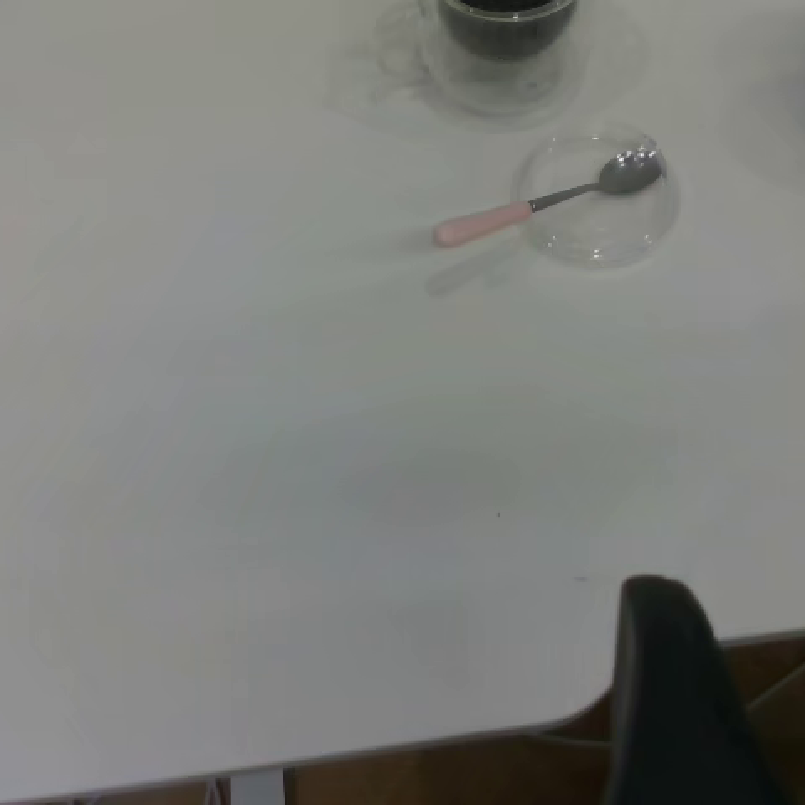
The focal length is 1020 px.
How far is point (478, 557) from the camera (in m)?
0.483
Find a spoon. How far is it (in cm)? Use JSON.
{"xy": [628, 171], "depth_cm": 56.8}
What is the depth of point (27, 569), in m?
0.488
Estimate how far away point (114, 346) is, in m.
0.537
